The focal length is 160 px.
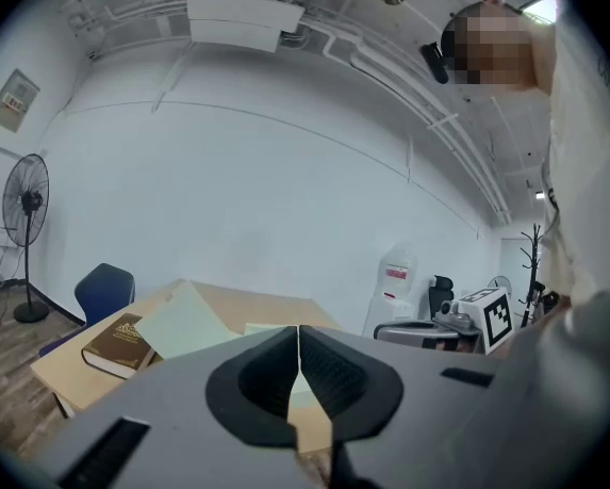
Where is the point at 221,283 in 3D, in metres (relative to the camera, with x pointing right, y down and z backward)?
(-0.578, 0.279, -1.021)

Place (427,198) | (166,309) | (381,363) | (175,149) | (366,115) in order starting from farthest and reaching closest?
(427,198) > (366,115) > (175,149) > (166,309) > (381,363)

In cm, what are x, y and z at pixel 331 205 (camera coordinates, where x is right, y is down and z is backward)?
(22.0, -32.3, -128.9)

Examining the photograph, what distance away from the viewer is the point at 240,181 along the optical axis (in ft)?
3.46

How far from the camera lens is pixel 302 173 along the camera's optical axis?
1.21 meters

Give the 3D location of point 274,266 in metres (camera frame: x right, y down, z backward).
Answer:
(-0.223, 0.164, -1.143)

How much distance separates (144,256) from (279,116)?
5.017 feet

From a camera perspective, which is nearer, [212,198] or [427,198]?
[212,198]

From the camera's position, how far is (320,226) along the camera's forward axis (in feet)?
4.13

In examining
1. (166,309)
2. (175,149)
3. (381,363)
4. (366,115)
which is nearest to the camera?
(381,363)

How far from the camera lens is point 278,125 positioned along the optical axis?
3.735 ft

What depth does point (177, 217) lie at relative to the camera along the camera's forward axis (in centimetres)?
91.2

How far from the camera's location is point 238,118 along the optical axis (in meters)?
1.03

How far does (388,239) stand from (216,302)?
1524 millimetres

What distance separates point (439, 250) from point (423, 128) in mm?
1805

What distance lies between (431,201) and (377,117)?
1241 millimetres

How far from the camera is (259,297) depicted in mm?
1002

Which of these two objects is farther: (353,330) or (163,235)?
(353,330)

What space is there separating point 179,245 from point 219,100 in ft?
4.07

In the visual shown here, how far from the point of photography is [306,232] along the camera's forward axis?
121.9 centimetres

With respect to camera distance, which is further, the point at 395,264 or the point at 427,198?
the point at 427,198

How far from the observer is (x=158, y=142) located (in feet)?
2.69

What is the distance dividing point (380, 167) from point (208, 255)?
5.719 ft
